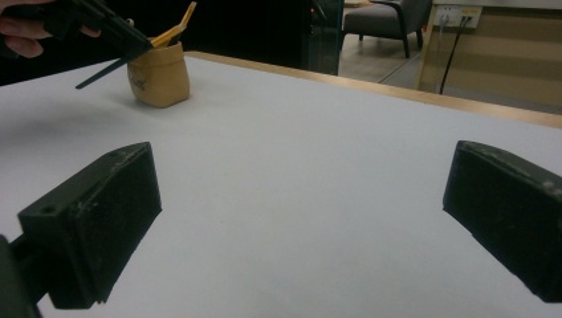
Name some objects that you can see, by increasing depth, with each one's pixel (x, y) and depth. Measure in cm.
- brown paper bag: [159, 77], 37.1 cm
- white power outlet: [451, 16], 126.4 cm
- gray armchair: [398, 19], 294.6 cm

